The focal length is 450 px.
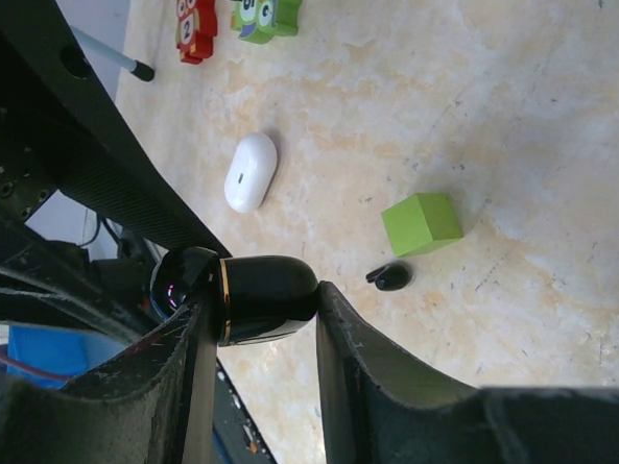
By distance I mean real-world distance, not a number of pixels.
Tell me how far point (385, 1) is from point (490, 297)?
0.176 m

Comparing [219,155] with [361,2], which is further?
[219,155]

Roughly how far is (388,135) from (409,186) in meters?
0.034

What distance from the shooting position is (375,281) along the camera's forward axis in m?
0.255

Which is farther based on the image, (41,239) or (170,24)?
(170,24)

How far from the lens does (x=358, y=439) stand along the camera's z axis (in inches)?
3.02

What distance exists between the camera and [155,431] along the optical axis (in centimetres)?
6.3

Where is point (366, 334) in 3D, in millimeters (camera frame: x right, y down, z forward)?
(12, 22, 100)

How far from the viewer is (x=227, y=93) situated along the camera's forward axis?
40.7cm

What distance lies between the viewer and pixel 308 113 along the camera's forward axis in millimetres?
320

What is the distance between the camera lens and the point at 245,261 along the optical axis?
0.128 m

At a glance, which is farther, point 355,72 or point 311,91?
point 311,91

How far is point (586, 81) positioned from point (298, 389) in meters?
0.265

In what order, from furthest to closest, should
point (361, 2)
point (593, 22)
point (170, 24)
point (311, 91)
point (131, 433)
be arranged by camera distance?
point (170, 24) → point (311, 91) → point (361, 2) → point (593, 22) → point (131, 433)

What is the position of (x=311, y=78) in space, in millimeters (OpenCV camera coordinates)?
(1, -107, 316)

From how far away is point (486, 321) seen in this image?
0.223 metres

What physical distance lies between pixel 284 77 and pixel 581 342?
0.840ft

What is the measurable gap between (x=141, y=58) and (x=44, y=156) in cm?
49.3

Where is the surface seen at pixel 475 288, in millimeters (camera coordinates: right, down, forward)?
(81, 28, 227)

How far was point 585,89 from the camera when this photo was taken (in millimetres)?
187

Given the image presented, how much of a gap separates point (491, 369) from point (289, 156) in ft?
0.645

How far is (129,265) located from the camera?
21.32 inches

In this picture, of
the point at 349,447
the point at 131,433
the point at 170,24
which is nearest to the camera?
the point at 131,433
